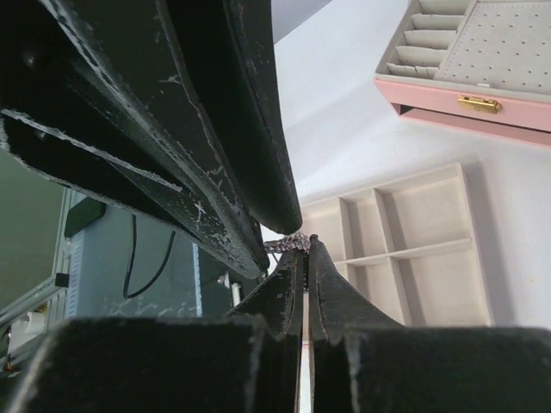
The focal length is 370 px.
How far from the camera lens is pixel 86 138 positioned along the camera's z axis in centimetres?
10.0

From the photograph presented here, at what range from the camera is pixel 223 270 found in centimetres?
54.0

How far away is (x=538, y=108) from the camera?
0.280 metres

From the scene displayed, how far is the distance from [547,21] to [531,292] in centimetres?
23.4

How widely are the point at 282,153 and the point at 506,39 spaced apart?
12.34 inches

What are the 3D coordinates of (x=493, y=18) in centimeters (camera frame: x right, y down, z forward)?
(20.4, -17.6, 32.6)

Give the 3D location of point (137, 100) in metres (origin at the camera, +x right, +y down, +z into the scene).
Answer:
(-0.027, -0.021, 0.076)

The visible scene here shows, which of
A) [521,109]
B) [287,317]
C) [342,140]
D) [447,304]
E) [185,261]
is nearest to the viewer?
[287,317]

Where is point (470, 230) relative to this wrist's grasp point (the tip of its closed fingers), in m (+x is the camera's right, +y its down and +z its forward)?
(0.166, 0.005, 0.175)

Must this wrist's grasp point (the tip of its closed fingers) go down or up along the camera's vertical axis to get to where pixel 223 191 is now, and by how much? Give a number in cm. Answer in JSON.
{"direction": "up", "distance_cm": 2.1}

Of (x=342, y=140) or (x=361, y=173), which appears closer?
(x=361, y=173)

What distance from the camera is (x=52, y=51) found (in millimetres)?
91

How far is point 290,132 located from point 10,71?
0.483 m

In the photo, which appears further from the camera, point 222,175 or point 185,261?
point 185,261

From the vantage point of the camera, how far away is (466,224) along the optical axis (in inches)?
13.80

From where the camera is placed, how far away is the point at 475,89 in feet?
1.008

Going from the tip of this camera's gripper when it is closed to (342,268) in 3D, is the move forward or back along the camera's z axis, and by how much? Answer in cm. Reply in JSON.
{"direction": "forward", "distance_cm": 25.2}

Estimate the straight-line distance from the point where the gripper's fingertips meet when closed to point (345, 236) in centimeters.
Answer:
27.1

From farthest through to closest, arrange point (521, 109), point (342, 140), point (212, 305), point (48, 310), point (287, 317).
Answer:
point (48, 310) → point (212, 305) → point (342, 140) → point (521, 109) → point (287, 317)

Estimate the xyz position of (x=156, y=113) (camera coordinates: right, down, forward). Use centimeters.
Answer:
(-2.5, -1.9, 8.0)

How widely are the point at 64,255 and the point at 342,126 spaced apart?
0.711m

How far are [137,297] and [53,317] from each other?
0.283 meters

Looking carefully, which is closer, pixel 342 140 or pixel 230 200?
pixel 230 200

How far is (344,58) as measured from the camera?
1.761ft

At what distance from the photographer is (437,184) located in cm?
38.2

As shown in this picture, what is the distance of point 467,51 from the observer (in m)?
0.332

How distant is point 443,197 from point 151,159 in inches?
13.44
